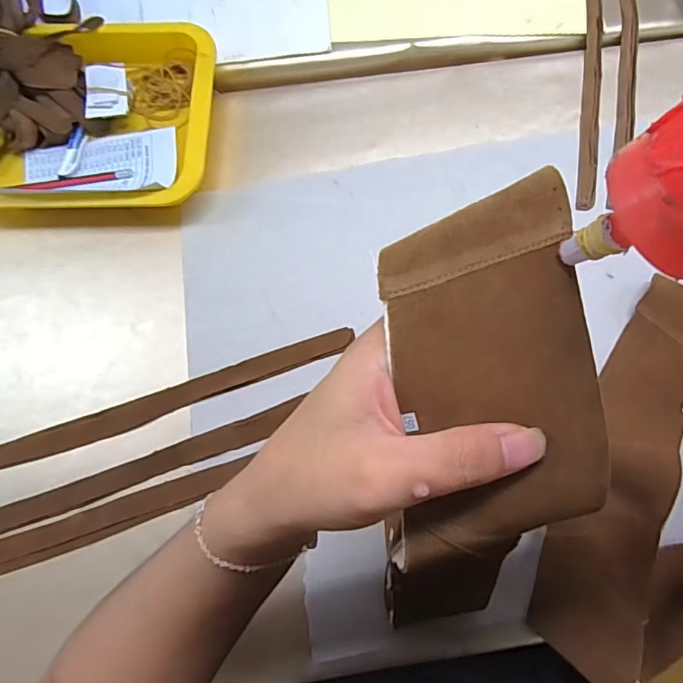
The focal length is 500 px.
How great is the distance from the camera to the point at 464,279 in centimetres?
17.4

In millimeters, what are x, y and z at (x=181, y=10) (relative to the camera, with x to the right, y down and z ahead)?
(-176, -371, 535)

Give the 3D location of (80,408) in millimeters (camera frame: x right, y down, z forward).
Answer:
(-220, 53, 467)

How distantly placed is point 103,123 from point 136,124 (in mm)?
30

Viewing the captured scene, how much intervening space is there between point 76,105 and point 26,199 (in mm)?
109

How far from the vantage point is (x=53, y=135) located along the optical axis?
498mm

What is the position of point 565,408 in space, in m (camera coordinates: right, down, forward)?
(0.083, 0.024, 0.177)

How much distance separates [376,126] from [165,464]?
36.7 cm

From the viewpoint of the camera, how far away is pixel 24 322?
483mm

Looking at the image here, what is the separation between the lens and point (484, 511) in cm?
18.9

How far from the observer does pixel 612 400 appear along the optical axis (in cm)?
40.0

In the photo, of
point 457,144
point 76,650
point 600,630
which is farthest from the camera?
point 457,144

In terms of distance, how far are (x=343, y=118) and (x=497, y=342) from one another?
0.393 m

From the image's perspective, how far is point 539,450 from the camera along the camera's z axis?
174mm

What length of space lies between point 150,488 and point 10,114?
369 mm

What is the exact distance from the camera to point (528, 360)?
17.8 centimetres

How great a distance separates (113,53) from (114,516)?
0.437 metres

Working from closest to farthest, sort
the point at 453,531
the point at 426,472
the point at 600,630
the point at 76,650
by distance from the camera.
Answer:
1. the point at 426,472
2. the point at 453,531
3. the point at 76,650
4. the point at 600,630

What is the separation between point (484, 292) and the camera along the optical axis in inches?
6.89

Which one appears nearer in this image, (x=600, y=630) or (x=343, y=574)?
(x=600, y=630)

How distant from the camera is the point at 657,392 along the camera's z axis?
1.289ft

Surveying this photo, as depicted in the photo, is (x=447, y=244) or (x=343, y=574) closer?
(x=447, y=244)

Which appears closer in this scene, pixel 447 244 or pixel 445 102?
pixel 447 244
